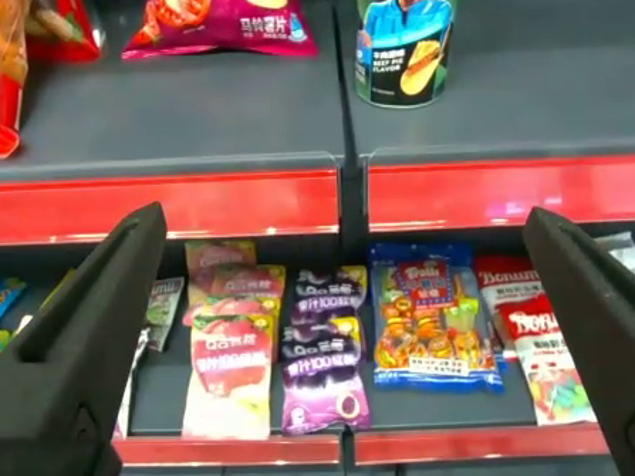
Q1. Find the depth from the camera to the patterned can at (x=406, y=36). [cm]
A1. It's 29.0 cm away.

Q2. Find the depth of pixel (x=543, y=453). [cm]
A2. It's 57.8 cm away.

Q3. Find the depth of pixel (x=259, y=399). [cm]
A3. It's 58.6 cm away.

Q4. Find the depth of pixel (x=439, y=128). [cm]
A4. It's 29.7 cm away.

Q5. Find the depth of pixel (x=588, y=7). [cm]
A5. It's 43.5 cm away.

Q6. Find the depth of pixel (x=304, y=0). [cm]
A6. It's 47.6 cm away.

